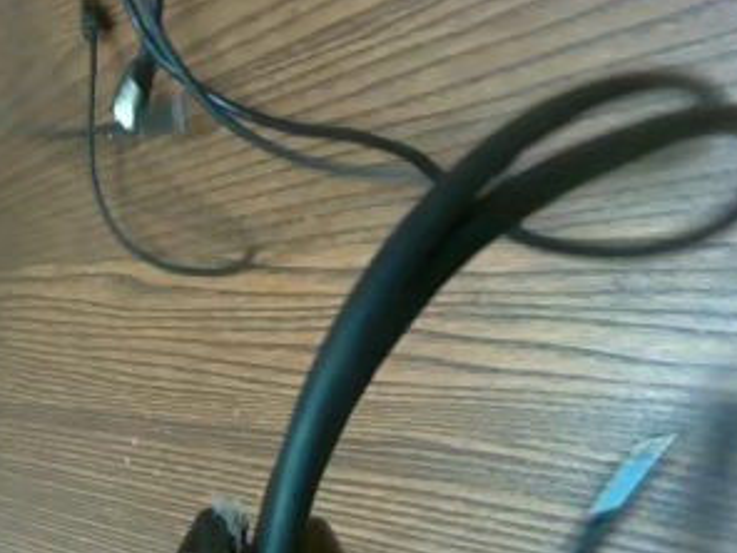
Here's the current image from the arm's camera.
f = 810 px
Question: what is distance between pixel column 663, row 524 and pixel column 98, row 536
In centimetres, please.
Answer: approx. 25.9 centimetres

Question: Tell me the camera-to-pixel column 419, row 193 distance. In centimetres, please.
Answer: approx. 30.1 centimetres

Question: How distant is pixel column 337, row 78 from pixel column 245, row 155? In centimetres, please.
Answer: approx. 5.4 centimetres

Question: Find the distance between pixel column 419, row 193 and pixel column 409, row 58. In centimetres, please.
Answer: approx. 5.2 centimetres

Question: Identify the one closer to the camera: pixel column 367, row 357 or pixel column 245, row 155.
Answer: pixel column 367, row 357

